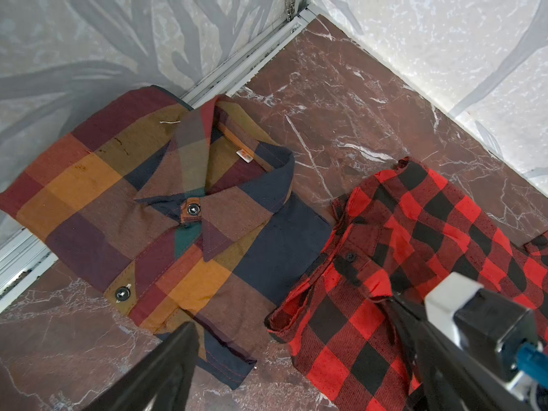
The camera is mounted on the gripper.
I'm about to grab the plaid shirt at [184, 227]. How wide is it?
About 27.3 centimeters, judging by the image.

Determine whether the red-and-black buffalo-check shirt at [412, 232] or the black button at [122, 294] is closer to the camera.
The black button, by the look of it.

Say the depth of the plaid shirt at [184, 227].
The camera is 24.6 centimeters from the plaid shirt at [184, 227].

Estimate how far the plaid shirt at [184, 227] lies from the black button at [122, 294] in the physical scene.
The distance is about 7.8 centimeters.

